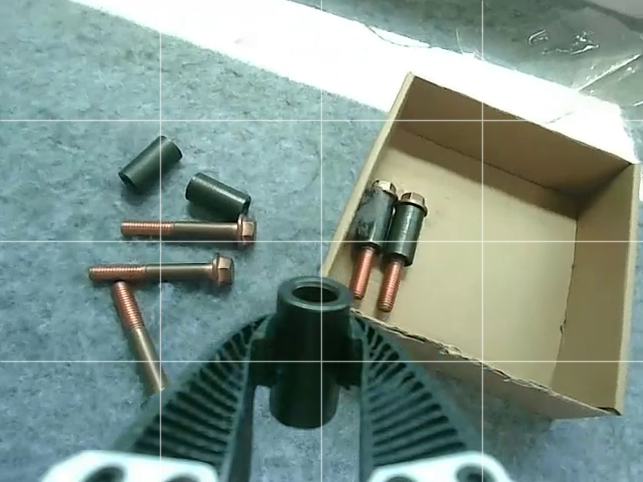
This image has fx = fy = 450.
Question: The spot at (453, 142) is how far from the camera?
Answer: 30.7 cm

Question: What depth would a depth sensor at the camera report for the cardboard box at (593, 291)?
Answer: 25.5 cm

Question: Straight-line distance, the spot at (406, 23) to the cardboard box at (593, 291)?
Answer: 24.4 cm

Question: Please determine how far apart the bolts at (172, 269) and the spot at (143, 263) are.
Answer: 2.0 cm

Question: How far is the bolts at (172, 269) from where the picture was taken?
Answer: 24.3 cm

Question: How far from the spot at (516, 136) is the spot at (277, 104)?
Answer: 15.6 cm

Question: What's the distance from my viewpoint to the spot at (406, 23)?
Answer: 36.1 cm

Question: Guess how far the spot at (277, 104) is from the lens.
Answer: 31.0 cm

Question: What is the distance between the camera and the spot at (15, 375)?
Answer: 21.9 cm

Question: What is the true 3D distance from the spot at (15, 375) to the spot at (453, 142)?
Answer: 28.4 cm

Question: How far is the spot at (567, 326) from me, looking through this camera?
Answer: 26.5 cm

